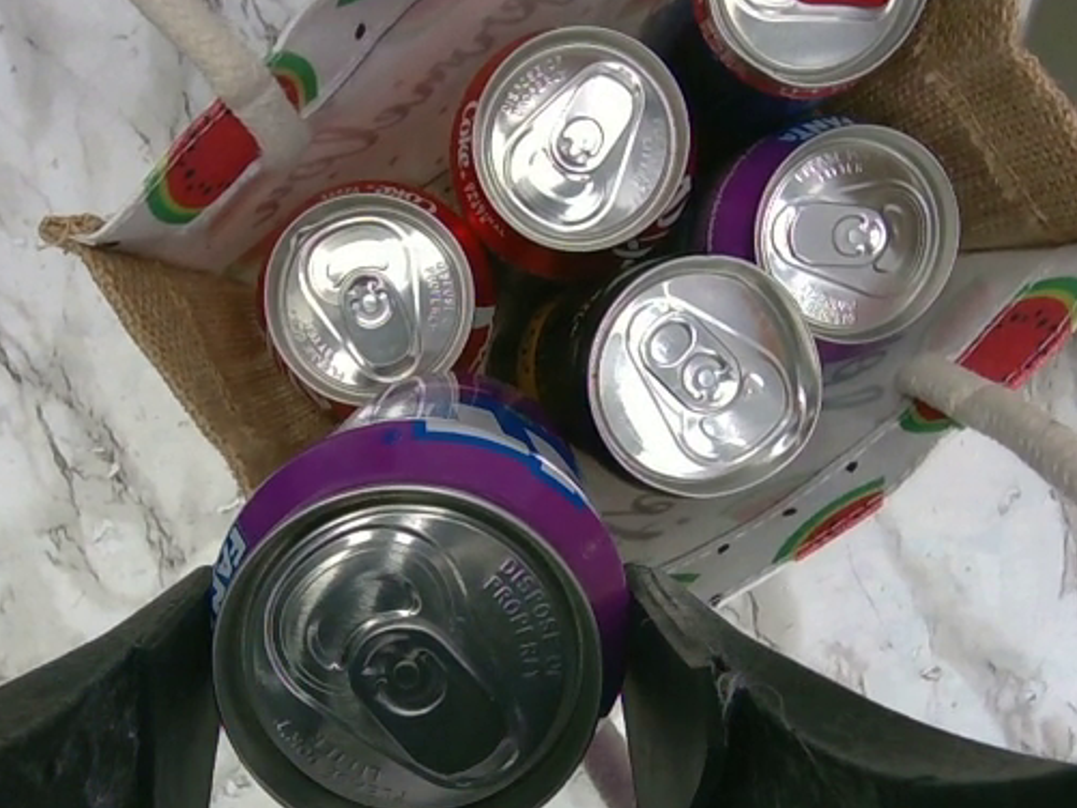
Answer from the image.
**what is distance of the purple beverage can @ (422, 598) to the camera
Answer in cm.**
Approximately 11.5 centimeters

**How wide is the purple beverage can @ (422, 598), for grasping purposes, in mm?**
Approximately 62 millimeters

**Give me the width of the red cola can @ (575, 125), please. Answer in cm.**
Approximately 6.0 centimeters

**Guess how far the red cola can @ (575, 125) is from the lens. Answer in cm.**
Approximately 20.8 centimeters

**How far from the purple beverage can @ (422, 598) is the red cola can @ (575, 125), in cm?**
Approximately 14.2 centimeters

